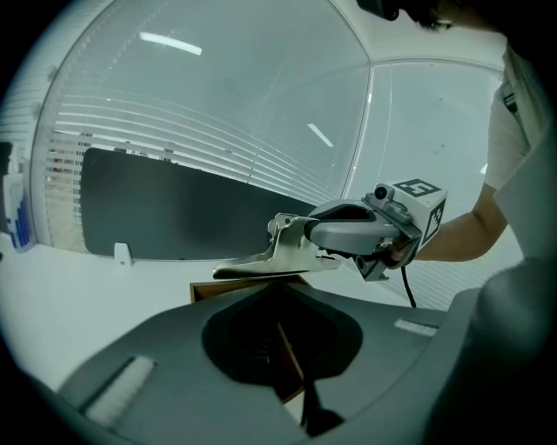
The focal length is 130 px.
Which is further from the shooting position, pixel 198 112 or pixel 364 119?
pixel 364 119

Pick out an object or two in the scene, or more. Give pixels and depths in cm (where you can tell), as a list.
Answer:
- brown container (202, 291)
- dark panel (175, 216): 25.3 cm

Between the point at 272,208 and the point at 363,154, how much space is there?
60.3 cm

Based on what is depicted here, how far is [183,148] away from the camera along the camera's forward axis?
0.231 metres

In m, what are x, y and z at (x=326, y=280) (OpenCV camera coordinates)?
(0.207, 0.276, 0.552)

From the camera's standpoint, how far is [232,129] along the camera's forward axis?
0.286m

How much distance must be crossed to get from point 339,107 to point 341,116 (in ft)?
0.151

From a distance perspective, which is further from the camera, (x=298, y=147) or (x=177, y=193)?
(x=298, y=147)

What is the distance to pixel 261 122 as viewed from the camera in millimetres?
324

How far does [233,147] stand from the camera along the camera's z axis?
0.308 m

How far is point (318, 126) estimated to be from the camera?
471 mm

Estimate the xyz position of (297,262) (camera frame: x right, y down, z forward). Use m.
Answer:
(0.016, 0.042, 0.128)

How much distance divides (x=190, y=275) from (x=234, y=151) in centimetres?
34.6

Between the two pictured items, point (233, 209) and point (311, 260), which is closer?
point (311, 260)

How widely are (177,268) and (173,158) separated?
0.889 feet

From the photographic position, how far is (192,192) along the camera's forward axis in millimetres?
266

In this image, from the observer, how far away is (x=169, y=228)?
25.1cm

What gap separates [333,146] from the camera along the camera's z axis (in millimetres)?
580
